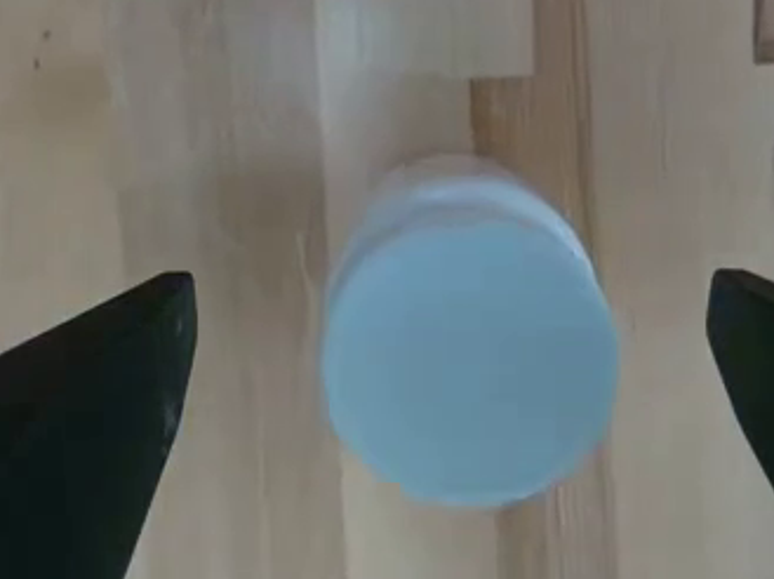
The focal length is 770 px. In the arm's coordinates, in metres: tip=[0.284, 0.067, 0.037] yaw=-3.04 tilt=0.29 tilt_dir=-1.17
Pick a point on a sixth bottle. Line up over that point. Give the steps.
Sixth bottle: pixel (471, 335)
Going straight down, the gripper lands at: (474, 315)
Error right in the picture ~ -0.001 m
Error up in the picture ~ 0.002 m
Picture right, in the arm's axes = (cos(yaw), sin(yaw)) = (cos(-3.04), sin(-3.04)) = (-0.995, -0.101)
Picture up, in the arm's axes = (-sin(yaw), cos(yaw)) = (0.101, -0.995)
Move = error right * picture right + error up * picture up = -0.001 * (-0.995, -0.101) + 0.002 * (0.101, -0.995) = (0.001, -0.002) m
Goal = tip + move = (0.284, 0.067) + (0.001, -0.002) = (0.285, 0.065) m
Length of the move = sqrt(0.001**2 + (-0.002)**2) = 0.002 m
Lined up before the move (within 0.02 m)? 0.002 < 0.02, so yes
